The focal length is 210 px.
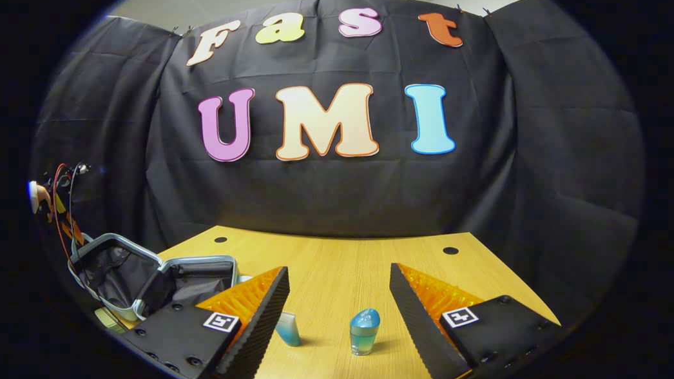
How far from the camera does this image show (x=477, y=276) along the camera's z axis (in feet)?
1.360

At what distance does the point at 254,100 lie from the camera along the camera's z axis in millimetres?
695

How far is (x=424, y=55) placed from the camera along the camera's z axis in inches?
24.55

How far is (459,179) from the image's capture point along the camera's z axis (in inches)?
25.73

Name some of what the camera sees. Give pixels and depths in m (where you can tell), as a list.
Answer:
- small blue-capped bottle [365,331]: 0.207 m
- pale blue tube [288,329]
- open suitcase [119,270]
- wooden table [338,257]: 0.612 m

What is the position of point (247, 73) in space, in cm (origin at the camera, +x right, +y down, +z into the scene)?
(-38.8, -55.4, 68.5)

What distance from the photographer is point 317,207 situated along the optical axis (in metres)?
0.728

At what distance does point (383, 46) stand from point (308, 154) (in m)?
0.614

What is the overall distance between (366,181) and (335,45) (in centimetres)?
66.0

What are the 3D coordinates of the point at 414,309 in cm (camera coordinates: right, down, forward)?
(4.3, 7.9, 9.3)

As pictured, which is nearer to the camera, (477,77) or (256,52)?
(477,77)

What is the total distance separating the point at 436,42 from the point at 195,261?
4.205ft

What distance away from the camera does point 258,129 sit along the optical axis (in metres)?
0.705

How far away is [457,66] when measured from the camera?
60.6 centimetres

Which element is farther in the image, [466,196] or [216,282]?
[466,196]

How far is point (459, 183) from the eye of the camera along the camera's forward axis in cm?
65.6

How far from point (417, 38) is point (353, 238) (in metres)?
1.006

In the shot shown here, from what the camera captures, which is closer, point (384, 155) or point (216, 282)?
point (216, 282)
